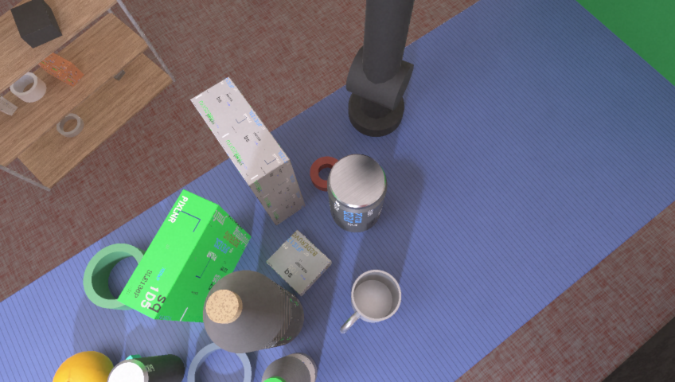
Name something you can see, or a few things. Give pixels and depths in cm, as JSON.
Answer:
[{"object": "bottle", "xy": [251, 313], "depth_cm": 41.2}, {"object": "mug", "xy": [373, 298], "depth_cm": 67.9}, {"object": "box", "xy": [299, 263], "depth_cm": 67.7}]

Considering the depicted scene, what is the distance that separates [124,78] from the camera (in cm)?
185.3

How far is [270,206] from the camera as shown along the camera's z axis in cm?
63.2

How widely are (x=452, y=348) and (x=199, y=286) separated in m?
0.399

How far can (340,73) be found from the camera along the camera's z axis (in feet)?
6.047

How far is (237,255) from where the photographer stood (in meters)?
0.692

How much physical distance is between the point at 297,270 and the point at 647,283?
1.483 metres

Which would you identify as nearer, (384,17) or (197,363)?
(384,17)

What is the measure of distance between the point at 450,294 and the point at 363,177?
25.5cm

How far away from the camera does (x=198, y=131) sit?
1.768 metres

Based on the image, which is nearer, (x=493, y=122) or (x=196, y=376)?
(x=196, y=376)

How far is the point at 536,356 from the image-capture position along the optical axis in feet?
4.759

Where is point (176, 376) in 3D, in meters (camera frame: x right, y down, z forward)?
(-0.239, 0.276, 0.617)

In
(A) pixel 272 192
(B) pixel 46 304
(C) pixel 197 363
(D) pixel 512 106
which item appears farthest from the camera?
(D) pixel 512 106

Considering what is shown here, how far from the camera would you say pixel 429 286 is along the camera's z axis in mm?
686

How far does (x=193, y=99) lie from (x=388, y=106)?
0.298 m

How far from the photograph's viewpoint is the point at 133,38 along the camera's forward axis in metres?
1.633

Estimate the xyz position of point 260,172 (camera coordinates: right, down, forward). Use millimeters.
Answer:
(-98, -24, 532)
